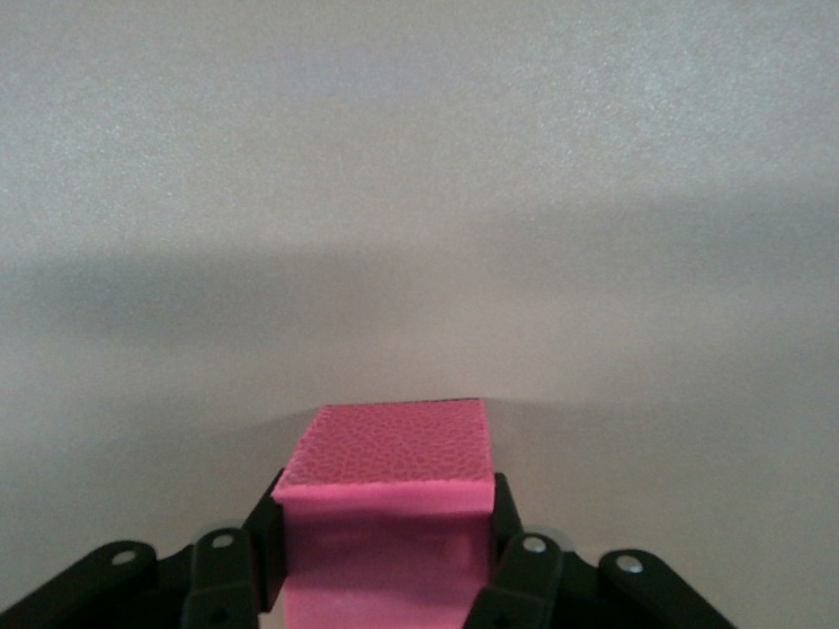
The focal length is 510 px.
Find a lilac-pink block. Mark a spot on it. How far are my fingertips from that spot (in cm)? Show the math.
Where the fingertips would meet: pixel (391, 512), depth ≈ 16.4 cm
Lilac-pink block: pixel (386, 488), depth ≈ 13.0 cm
Ahead = object depth - fingertip depth = 13.0 - 16.4 = -3.4 cm
Right of the fingertips ≈ 0.1 cm
Down from the fingertips ≈ -1.9 cm
Distance = sqrt(ahead^2 + right^2 + down^2) = sqrt((-3.4)^2 + 0.1^2 + (-1.9)^2) = 3.9 cm
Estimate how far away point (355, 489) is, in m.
0.13
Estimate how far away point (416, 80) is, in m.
0.16
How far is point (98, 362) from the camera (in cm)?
18.2
